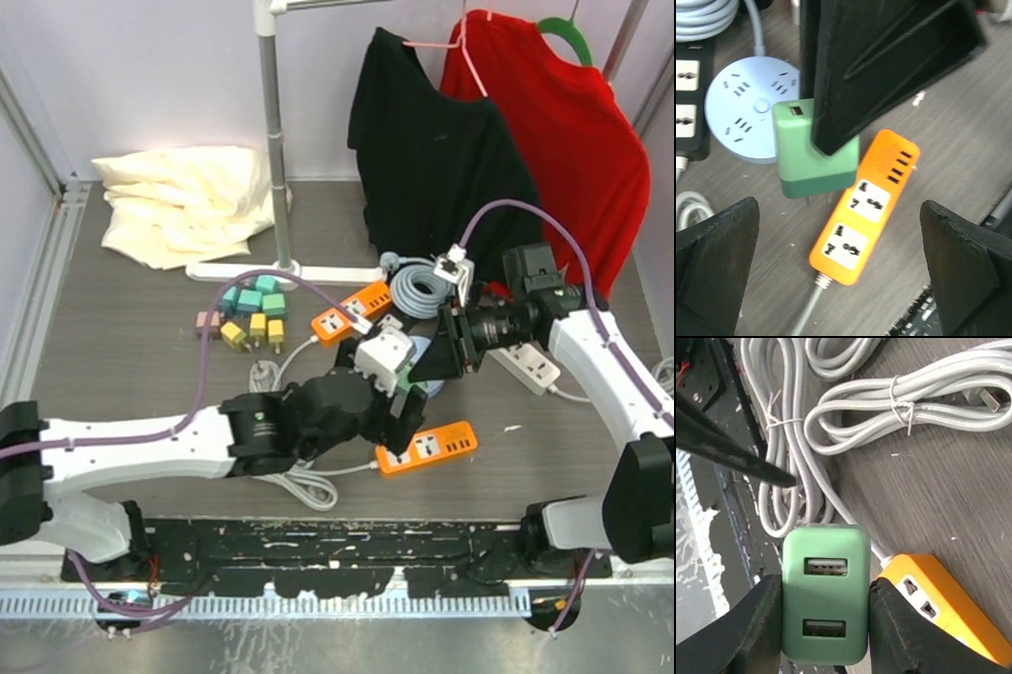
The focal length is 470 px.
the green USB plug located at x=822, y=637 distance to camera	13.2cm.
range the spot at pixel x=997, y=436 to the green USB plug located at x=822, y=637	21.4cm.
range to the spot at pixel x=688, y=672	7.2cm.
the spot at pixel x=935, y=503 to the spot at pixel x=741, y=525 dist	21.3cm.
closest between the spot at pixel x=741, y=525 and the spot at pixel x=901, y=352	The spot at pixel x=901, y=352.
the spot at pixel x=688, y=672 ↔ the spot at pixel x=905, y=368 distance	31.6cm.
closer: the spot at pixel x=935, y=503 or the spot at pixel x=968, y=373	The spot at pixel x=968, y=373.
